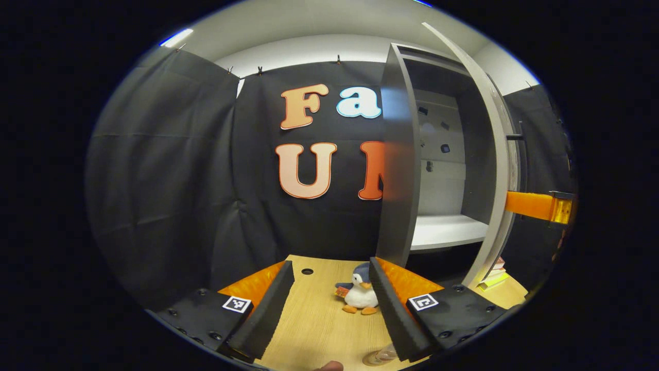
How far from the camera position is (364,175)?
0.786 m

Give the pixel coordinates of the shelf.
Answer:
(443, 232)

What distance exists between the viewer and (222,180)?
74.7cm

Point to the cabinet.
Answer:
(401, 170)

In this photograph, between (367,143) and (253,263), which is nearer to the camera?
(367,143)

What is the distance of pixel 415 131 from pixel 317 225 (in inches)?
27.46

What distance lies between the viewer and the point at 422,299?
0.063m

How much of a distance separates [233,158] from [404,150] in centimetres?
86.3

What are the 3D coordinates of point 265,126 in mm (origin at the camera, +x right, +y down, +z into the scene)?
(-386, -406, 849)

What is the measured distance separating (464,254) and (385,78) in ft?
2.838

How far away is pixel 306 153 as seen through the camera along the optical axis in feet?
2.700

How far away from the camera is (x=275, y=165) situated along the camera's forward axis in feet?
2.837

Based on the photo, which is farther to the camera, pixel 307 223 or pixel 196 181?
pixel 307 223

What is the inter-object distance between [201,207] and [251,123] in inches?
23.55

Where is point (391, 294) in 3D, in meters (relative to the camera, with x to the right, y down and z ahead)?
(0.038, 0.078, 0.081)

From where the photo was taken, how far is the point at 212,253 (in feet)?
2.071

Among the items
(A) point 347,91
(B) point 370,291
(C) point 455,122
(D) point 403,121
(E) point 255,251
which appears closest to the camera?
(D) point 403,121

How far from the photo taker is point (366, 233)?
81.5cm

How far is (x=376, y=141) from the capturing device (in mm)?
762

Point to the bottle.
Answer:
(380,354)
